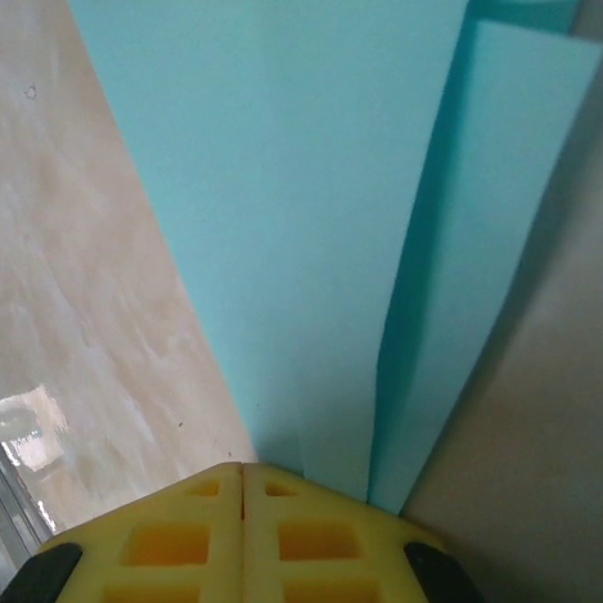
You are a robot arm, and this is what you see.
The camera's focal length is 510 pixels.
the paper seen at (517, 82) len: 54 millimetres
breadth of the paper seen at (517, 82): 13 millimetres
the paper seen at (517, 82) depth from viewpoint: 50 millimetres
